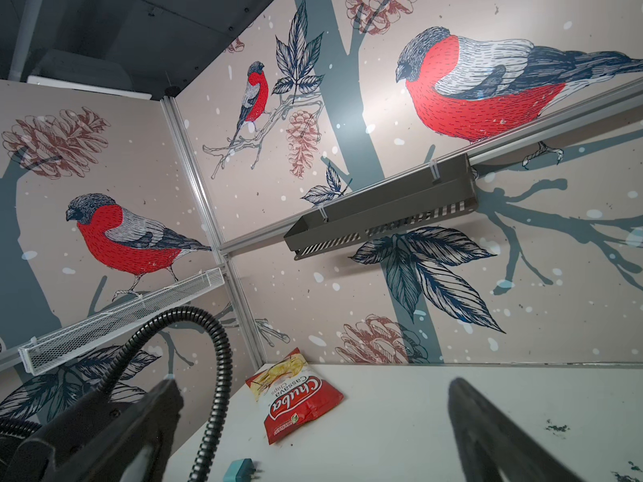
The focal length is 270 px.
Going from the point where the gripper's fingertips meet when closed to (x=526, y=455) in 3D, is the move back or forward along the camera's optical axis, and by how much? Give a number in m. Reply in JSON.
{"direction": "back", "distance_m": 0.031}

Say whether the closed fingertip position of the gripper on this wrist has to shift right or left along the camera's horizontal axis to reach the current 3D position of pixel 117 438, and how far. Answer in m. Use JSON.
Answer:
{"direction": "left", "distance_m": 0.047}

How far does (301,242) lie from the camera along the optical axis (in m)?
0.617

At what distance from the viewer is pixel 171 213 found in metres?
0.869

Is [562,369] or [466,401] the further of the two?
[562,369]

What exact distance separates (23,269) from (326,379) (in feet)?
2.467

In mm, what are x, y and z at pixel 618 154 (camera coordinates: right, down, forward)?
(487, -134, 457)

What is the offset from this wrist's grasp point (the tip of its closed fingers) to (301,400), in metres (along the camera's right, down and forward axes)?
(-0.044, 0.298, 0.540)

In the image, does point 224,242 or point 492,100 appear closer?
point 492,100

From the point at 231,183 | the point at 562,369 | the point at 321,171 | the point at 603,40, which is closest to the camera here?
the point at 603,40

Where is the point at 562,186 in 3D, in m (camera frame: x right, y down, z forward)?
(0.437, -0.093, 0.504)

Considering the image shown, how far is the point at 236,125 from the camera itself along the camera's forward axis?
841mm

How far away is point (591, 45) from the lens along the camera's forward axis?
1.445ft

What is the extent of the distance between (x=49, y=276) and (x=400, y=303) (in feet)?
2.771

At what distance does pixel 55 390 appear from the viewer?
57.9 cm

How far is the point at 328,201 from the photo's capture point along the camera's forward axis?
70.1 cm

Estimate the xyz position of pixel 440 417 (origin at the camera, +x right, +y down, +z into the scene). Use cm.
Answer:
(21.9, 30.6, 51.4)

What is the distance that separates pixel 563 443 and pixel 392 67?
687 mm

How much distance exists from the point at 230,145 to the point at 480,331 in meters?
0.848

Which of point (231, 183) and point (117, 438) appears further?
point (231, 183)

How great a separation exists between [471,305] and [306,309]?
46.4 cm

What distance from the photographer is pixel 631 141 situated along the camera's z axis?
0.446m

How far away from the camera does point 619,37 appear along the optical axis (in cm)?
42.4

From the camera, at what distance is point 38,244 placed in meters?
0.602

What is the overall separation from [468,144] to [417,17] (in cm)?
26.5

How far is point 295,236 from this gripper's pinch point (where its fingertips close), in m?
0.529

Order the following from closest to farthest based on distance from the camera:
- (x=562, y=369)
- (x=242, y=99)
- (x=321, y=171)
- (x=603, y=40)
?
(x=603, y=40)
(x=562, y=369)
(x=321, y=171)
(x=242, y=99)
